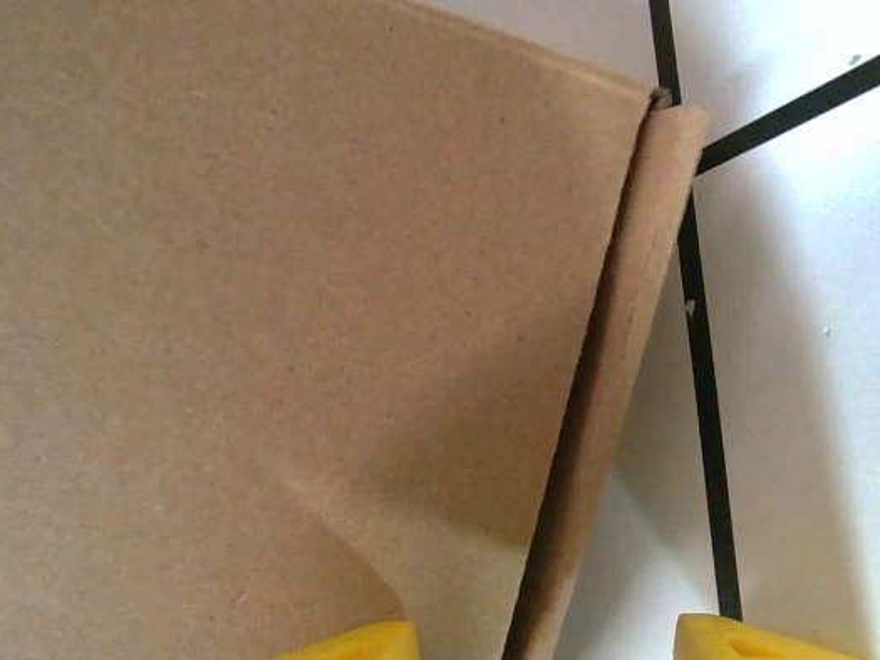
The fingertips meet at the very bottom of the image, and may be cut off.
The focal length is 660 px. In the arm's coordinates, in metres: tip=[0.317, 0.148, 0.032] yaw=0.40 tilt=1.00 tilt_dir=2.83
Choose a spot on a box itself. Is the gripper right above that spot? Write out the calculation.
Box itself: at (320, 243)
Where the gripper would land: (654, 628)
Gap right in the image ≈ -0.004 m
Gap up in the image ≈ 0.054 m
Image right, in the arm's axes = (cos(yaw), sin(yaw)) = (cos(0.40), sin(0.40)) = (0.921, 0.389)
Image up, in the arm's axes = (-sin(yaw), cos(yaw)) = (-0.389, 0.921)
Move = gap right × image right + gap up × image up = -0.004 × (0.921, 0.389) + 0.054 × (-0.389, 0.921) = (-0.025, 0.048) m
New position = tip + move = (0.317, 0.148) + (-0.025, 0.048) = (0.292, 0.196) m
Distance to move = √((-0.025)² + 0.048²) = 0.054 m
Lined up (within 0.02 m)? 0.054 ≥ 0.02, so no
